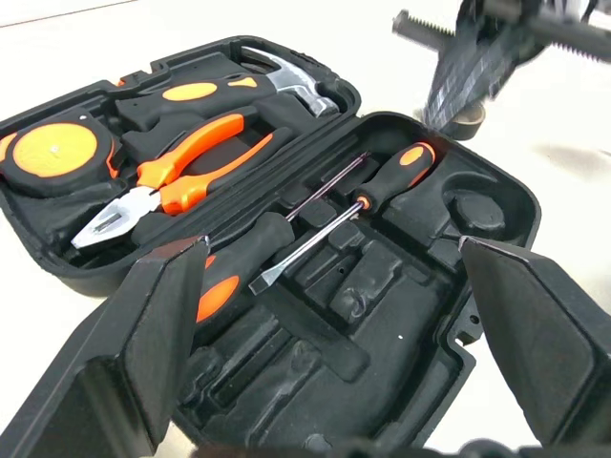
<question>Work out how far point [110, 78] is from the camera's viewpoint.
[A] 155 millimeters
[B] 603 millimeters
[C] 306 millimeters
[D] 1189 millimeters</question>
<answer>C</answer>
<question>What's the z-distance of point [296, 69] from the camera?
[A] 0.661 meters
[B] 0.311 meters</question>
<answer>B</answer>
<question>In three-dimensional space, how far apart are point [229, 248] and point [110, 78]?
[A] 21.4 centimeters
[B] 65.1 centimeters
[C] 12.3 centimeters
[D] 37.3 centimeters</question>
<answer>A</answer>
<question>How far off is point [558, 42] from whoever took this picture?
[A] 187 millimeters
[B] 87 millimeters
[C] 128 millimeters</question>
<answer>A</answer>
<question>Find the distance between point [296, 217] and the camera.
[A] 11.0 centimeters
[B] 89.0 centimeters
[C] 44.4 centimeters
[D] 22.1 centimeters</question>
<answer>D</answer>
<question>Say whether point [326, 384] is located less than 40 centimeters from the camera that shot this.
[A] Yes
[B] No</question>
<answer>A</answer>
